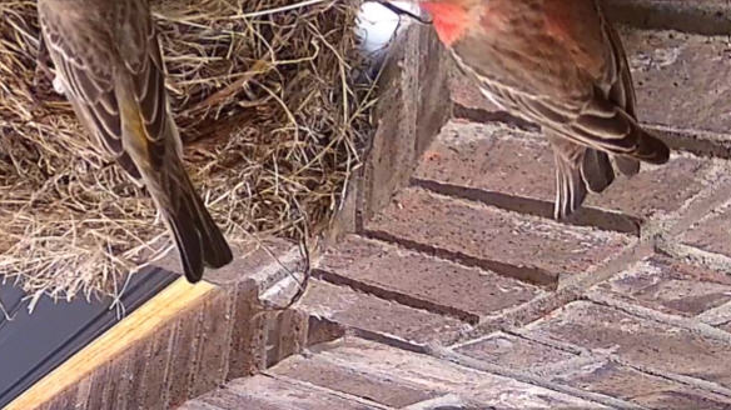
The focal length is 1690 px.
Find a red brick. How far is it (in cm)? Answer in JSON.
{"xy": [533, 176], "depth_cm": 59.8}
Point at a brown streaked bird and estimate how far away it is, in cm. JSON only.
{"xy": [117, 76], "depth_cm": 65.4}
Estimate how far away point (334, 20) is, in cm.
68.7
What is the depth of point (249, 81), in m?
0.673
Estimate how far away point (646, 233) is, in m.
0.610
